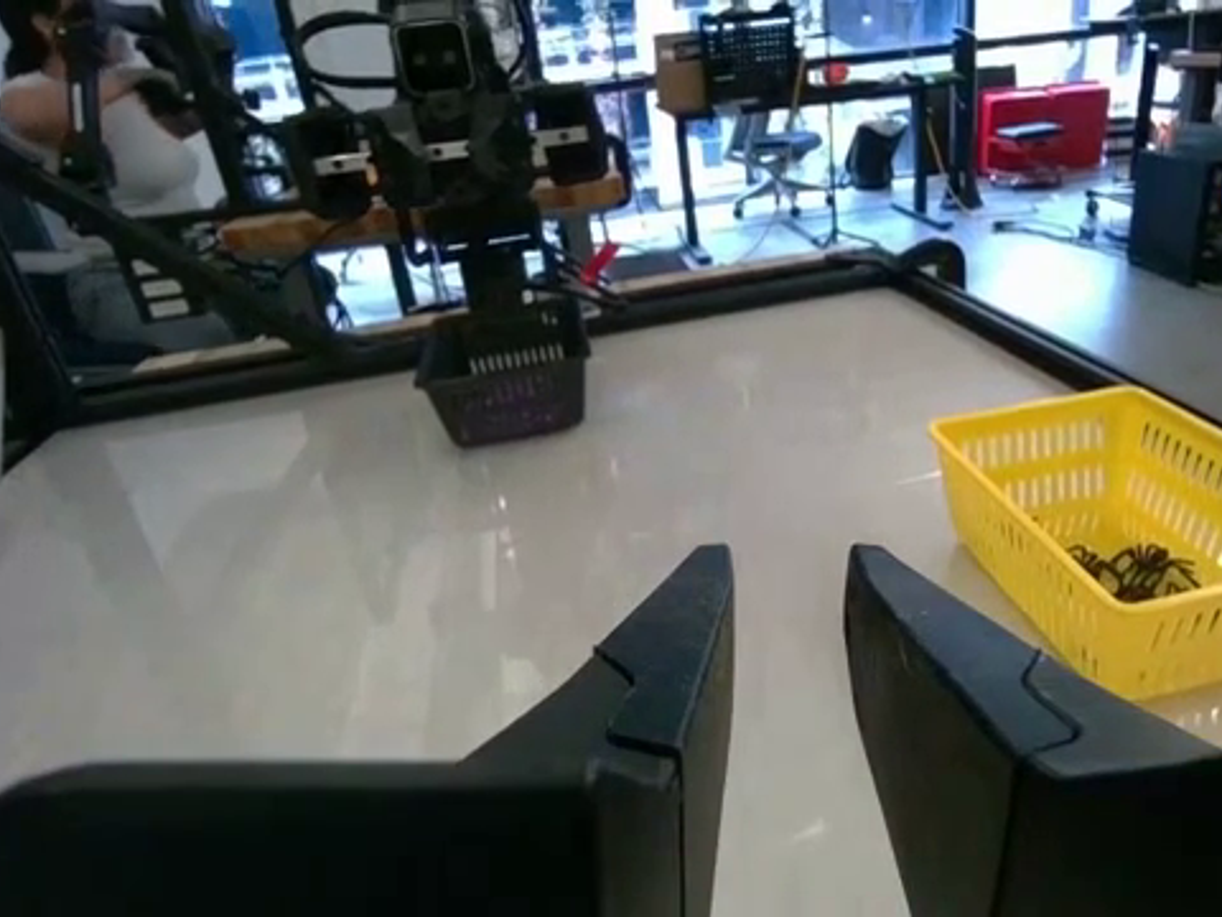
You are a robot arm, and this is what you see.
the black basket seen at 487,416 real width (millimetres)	104
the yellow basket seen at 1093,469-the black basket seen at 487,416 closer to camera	yellow basket
